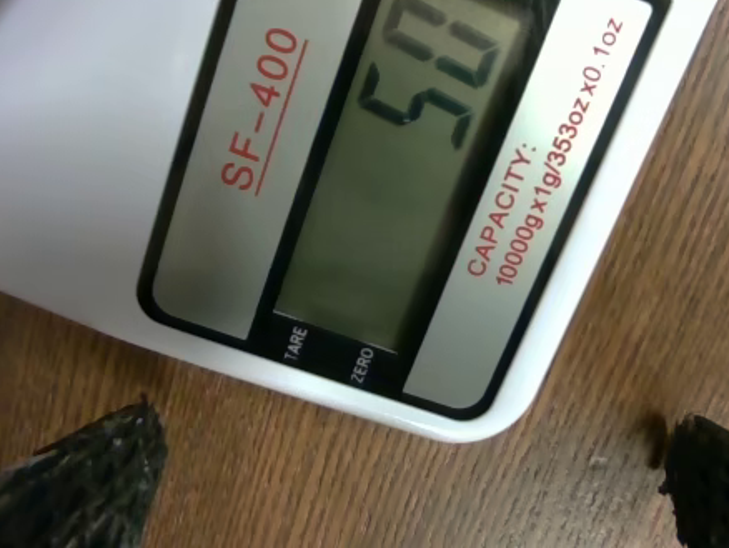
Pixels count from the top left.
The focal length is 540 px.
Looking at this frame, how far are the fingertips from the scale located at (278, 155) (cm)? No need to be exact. 5
